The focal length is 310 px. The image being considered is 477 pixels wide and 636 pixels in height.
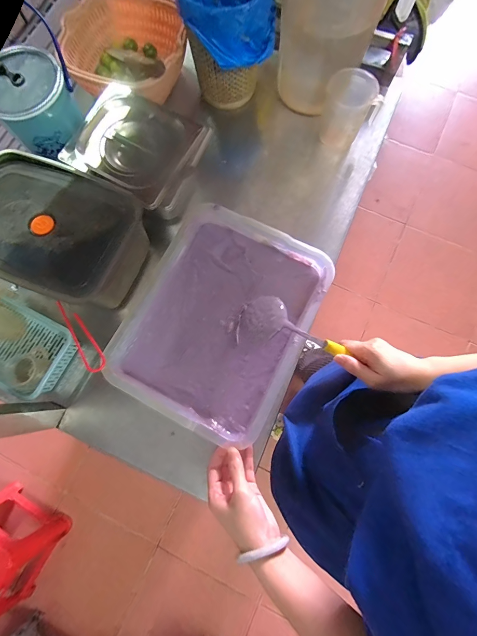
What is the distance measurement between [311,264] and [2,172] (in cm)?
46.7

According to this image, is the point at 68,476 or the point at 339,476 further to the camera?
the point at 68,476

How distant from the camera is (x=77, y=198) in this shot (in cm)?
42.7

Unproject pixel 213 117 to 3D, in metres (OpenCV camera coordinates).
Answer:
(-0.048, -0.384, 0.600)

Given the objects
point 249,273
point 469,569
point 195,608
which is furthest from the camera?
point 195,608

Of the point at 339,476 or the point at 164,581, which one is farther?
the point at 164,581

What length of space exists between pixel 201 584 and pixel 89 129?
142.4 centimetres

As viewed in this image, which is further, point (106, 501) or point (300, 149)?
point (106, 501)

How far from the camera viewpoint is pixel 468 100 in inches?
57.86

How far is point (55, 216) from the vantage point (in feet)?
1.373

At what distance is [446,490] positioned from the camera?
21.2 cm

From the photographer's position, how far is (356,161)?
22.69 inches

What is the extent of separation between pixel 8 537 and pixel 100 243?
1113 mm

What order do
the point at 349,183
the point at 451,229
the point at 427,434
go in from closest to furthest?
1. the point at 427,434
2. the point at 349,183
3. the point at 451,229

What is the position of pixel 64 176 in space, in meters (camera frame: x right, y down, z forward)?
(-0.249, -0.202, 0.444)

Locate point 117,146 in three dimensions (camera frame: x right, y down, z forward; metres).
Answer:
(-0.189, -0.268, 0.488)

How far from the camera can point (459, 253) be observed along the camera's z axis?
1.429 metres

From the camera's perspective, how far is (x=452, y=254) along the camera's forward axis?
143.2cm

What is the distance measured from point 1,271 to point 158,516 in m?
1.164

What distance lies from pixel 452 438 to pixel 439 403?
0.111 ft

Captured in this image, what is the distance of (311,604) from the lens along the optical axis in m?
0.315

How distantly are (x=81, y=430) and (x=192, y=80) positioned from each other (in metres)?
0.691

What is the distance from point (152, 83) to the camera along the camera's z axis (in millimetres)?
541
